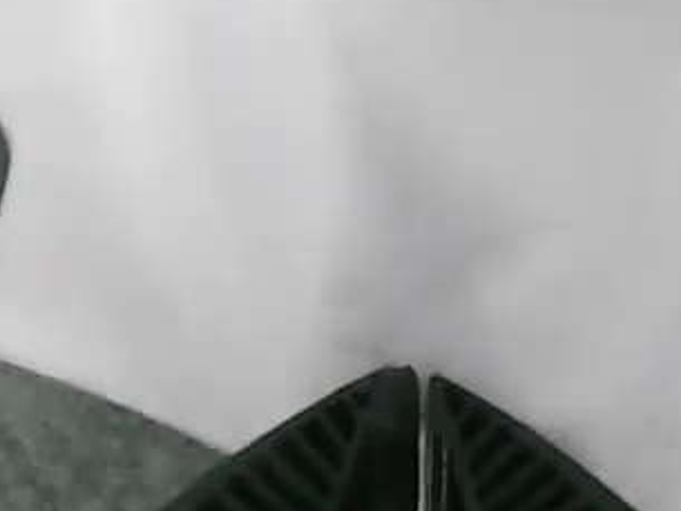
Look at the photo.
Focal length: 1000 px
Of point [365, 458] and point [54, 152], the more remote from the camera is point [54, 152].
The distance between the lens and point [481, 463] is 11.2cm.
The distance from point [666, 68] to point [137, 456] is 11.9cm.
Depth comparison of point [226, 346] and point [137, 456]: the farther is point [137, 456].
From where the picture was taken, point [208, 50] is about 14.9cm away.
